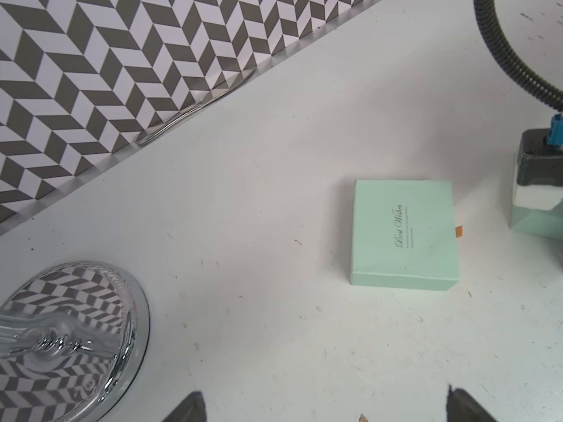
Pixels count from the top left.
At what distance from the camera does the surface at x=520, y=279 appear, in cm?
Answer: Around 25.1 cm.
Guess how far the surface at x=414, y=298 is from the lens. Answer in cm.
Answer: Around 25.9 cm.
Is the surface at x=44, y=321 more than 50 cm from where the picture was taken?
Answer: No.
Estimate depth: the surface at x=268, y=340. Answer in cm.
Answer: Around 26.6 cm.
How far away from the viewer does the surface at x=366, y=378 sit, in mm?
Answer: Around 242 mm.
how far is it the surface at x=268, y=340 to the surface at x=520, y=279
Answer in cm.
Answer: Around 23.8 cm.
